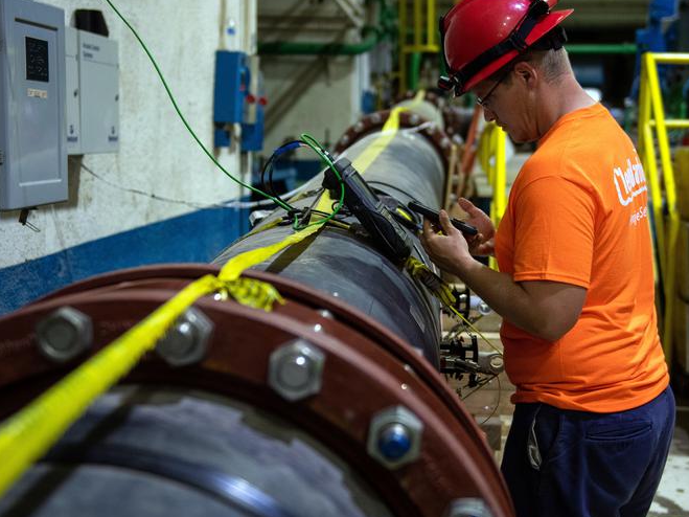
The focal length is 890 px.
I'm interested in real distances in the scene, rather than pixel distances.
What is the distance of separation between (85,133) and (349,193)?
1726mm

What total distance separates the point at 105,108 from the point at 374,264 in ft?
6.57

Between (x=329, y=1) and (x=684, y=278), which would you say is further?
(x=329, y=1)

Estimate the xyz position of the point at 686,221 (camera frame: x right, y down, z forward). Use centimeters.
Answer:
(158, -17, 420)

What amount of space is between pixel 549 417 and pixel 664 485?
2034 mm

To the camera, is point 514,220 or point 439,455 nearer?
point 439,455

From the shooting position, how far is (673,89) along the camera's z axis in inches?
367

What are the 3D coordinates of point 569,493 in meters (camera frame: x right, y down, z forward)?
(0.42, 0.44, 1.68)

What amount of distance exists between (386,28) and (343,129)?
3.78 m

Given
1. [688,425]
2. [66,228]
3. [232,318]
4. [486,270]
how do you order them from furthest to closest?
[688,425]
[66,228]
[486,270]
[232,318]

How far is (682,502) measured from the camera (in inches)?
130

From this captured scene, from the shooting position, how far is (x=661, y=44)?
32.1 ft

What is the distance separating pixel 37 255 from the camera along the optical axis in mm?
3025

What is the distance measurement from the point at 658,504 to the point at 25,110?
255 centimetres

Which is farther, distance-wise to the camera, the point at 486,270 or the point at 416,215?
the point at 416,215

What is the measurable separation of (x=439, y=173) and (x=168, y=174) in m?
1.31

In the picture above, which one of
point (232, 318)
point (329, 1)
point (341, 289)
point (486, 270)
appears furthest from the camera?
point (329, 1)

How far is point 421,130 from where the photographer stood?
453cm

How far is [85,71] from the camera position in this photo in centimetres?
301

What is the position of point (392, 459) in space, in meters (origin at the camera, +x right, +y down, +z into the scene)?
(0.05, 0.19, 0.85)

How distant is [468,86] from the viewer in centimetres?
170

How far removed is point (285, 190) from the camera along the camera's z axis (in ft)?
25.2

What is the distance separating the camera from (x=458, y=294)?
214cm
